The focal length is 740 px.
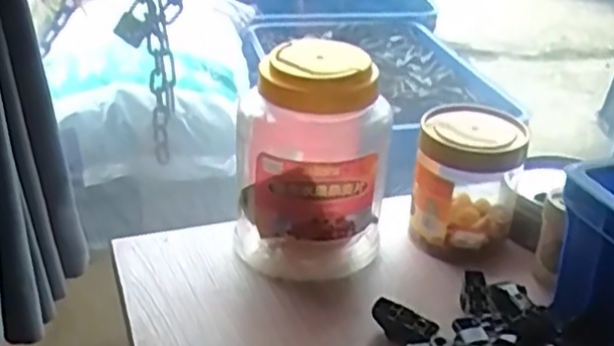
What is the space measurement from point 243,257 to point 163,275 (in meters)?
0.067

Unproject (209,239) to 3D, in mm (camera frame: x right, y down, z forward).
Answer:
(-82, 56, 620)

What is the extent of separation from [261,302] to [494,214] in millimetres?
209

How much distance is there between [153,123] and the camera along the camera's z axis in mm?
1072

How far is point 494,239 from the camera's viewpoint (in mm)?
621

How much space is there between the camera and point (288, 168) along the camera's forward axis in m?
0.531

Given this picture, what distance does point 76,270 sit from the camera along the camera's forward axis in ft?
2.424

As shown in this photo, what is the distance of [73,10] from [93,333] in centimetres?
50.1

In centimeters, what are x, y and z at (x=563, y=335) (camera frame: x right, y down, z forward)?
(16.9, 10.7, 48.6)

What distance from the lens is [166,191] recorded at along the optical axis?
1131 millimetres

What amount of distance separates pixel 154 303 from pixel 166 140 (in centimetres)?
57.6

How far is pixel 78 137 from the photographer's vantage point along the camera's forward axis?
111.3 centimetres

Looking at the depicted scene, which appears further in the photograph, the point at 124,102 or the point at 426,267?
the point at 124,102

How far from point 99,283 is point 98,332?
80 mm

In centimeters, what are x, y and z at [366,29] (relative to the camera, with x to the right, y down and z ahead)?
(14.2, -34.3, 177.0)

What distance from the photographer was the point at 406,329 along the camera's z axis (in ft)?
1.683

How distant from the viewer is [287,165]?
1.742 feet

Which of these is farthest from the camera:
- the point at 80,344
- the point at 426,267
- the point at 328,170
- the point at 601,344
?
the point at 80,344

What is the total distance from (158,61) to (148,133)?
113 millimetres

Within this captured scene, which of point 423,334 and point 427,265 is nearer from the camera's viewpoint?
point 423,334

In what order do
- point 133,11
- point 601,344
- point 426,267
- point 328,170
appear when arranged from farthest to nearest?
point 133,11, point 426,267, point 328,170, point 601,344

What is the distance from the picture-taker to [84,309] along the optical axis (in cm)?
115.7

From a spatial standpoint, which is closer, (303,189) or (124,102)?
(303,189)
